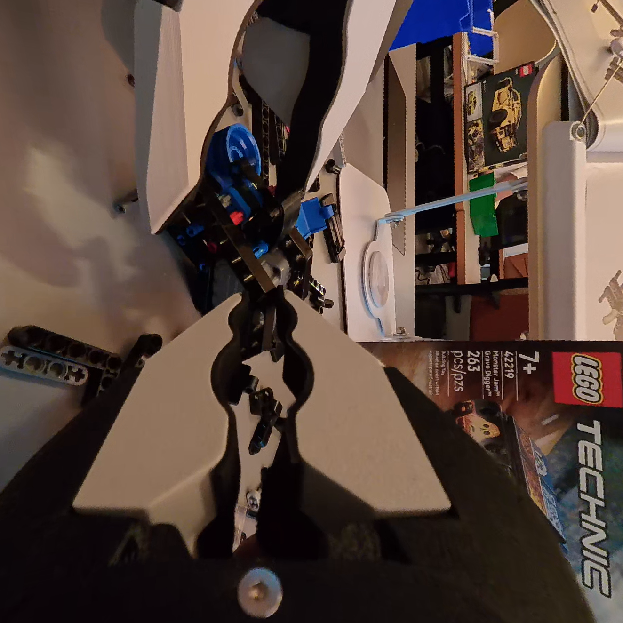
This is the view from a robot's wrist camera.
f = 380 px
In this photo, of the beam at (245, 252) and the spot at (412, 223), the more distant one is the spot at (412, 223).
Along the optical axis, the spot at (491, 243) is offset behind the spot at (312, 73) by 3508 mm.
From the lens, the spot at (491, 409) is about 247 mm away.
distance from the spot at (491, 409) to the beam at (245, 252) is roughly 191 mm
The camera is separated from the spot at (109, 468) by 64 mm.
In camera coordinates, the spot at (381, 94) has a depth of 516 mm.
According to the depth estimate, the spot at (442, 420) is 83 mm from the camera.
